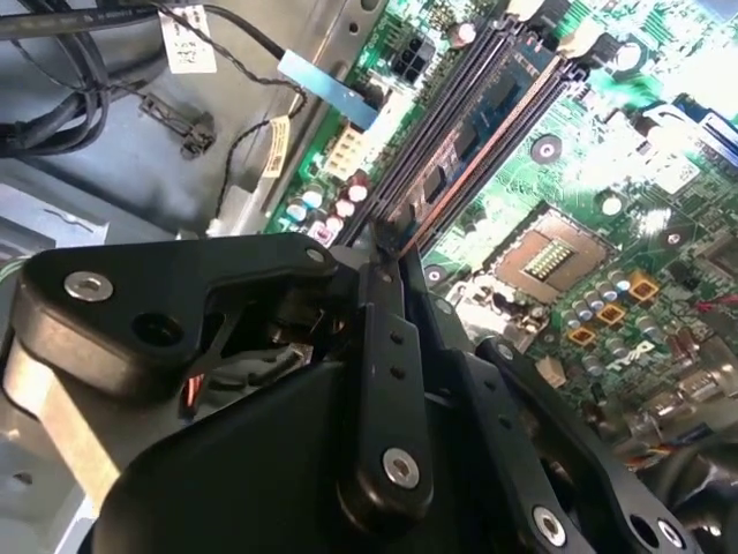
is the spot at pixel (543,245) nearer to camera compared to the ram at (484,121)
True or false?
false
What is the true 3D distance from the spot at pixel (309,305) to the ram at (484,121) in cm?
My estimate is 10.3cm.
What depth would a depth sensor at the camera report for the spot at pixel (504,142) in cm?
It's 17.2cm away.
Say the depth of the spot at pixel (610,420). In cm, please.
The spot at pixel (610,420) sits about 25.9cm away.
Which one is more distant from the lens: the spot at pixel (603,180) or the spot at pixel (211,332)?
I think the spot at pixel (603,180).
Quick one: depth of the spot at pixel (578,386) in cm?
26.4cm from the camera.
